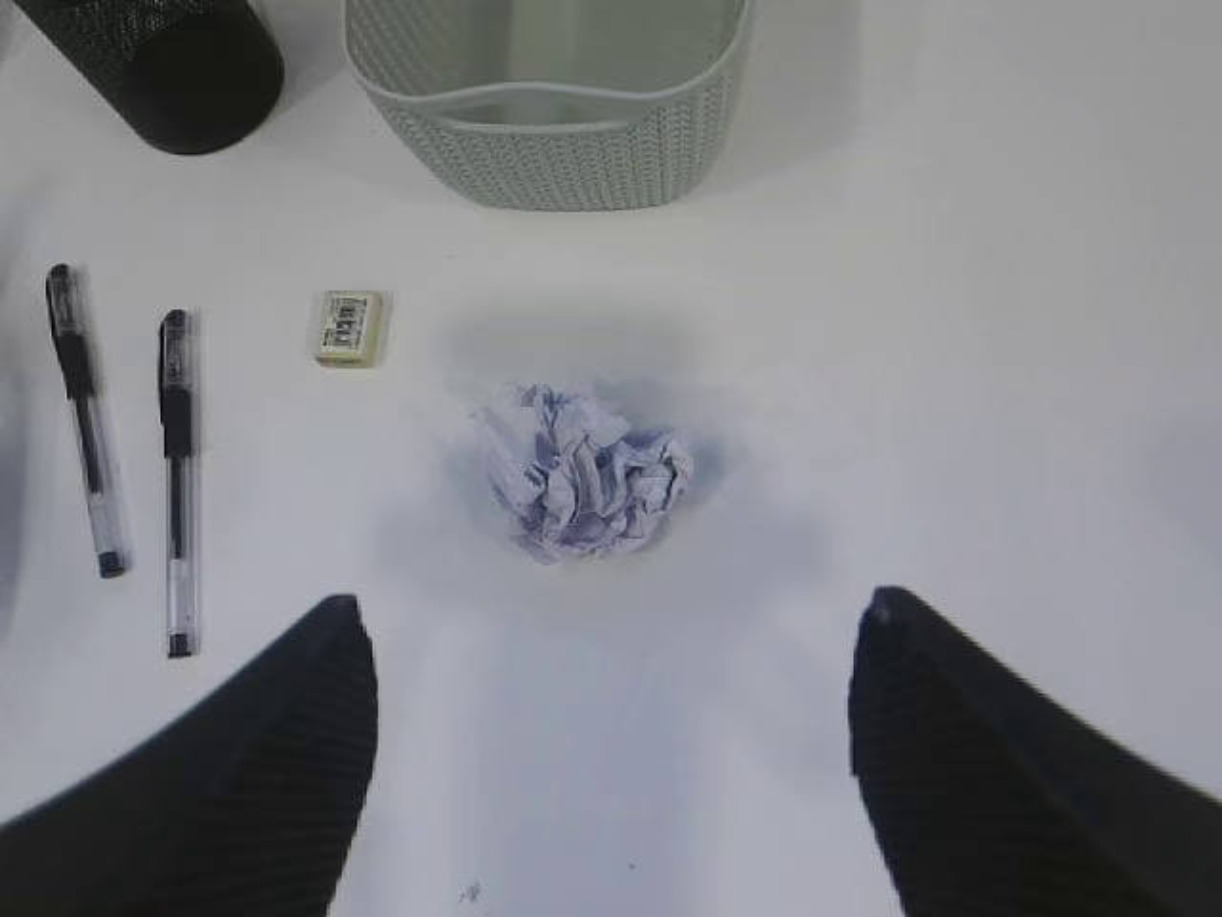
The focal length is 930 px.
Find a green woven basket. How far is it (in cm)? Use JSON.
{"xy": [545, 115], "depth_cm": 33.2}
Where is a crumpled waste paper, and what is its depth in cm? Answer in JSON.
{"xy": [577, 472], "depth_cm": 32.6}
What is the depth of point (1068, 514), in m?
0.345
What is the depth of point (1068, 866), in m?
0.068
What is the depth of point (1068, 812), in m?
0.071
